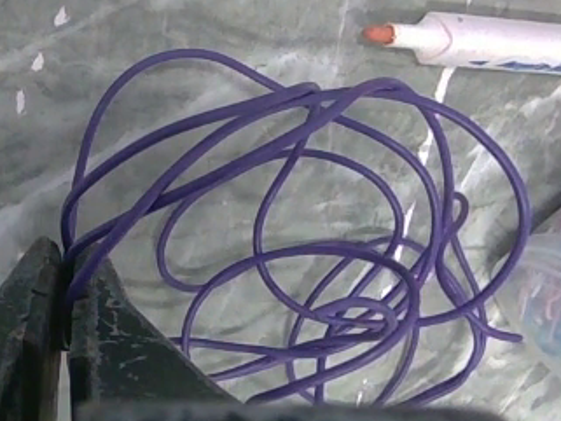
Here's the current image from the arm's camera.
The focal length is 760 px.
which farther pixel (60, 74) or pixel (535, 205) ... Pixel (535, 205).
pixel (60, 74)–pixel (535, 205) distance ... 15.0 centimetres.
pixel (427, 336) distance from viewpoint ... 23.7 centimetres.
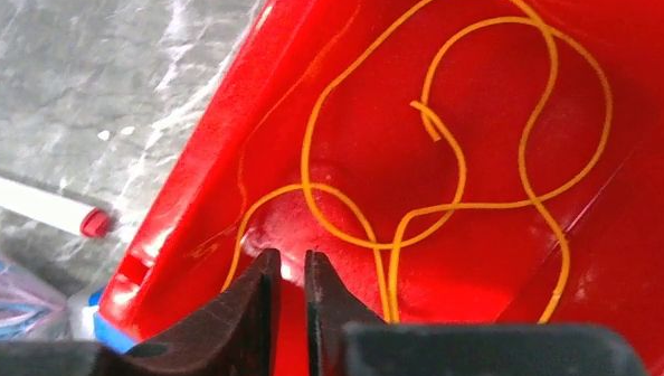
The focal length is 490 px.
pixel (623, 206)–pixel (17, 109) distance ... 23.3 centimetres.
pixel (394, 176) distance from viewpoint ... 18.0 centimetres.
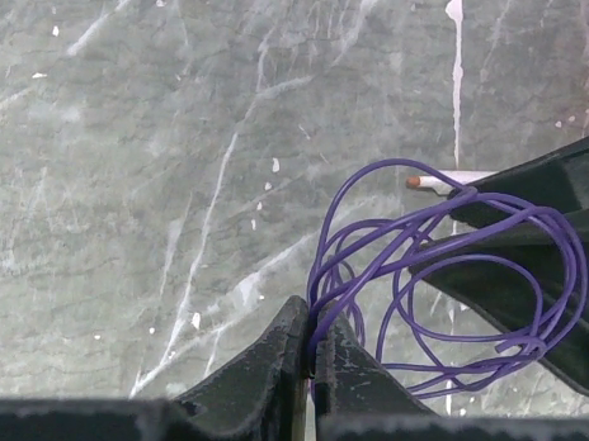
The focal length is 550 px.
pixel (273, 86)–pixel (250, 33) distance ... 2.7 centimetres.
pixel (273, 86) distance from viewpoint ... 27.1 centimetres.
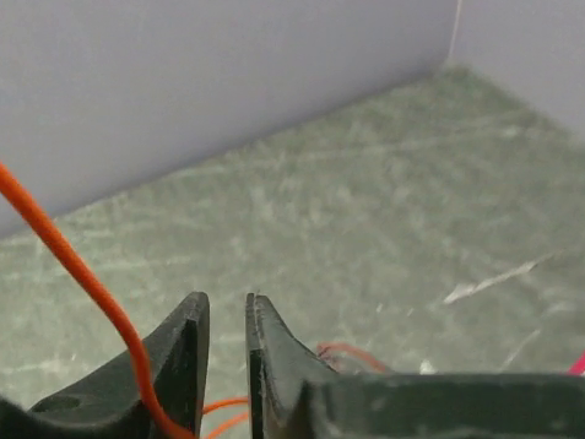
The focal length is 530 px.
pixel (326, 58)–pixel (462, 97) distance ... 15.8 centimetres.
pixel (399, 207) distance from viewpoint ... 50.3 centimetres.
